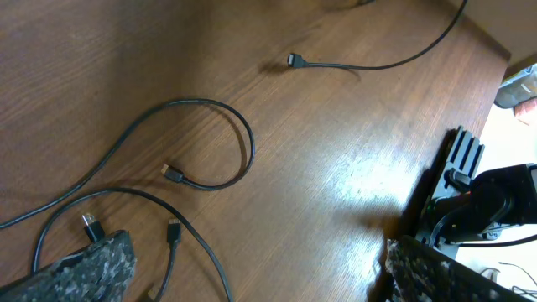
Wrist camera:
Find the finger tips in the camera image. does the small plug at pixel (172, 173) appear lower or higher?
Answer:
higher
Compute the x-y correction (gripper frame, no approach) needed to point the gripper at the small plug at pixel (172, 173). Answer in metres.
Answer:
0.120 left / 0.101 down
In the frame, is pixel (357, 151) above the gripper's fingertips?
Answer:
yes
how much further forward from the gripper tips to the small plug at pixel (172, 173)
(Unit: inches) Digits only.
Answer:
8.7
